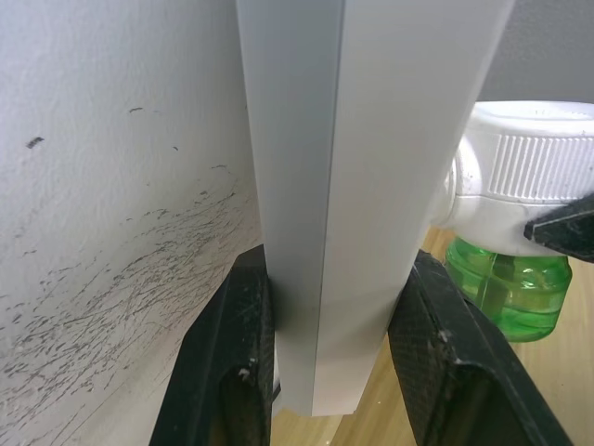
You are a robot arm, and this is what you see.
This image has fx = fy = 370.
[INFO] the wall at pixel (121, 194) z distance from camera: 9 centimetres
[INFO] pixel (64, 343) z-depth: 10 centimetres
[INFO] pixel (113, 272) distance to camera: 10 centimetres
